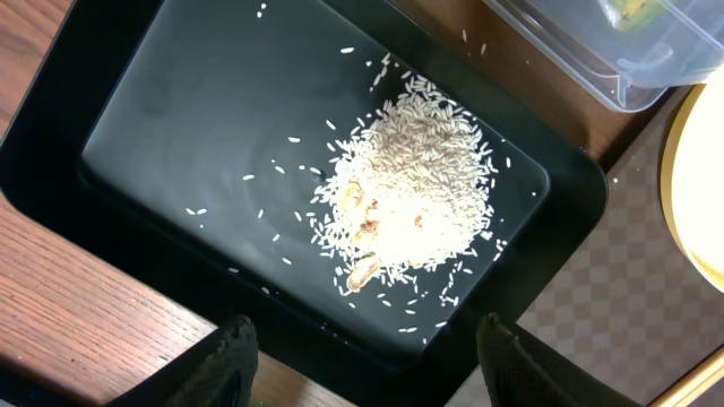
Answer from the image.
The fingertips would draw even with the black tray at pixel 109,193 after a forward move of 12.9 cm.
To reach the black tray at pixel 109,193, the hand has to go left.
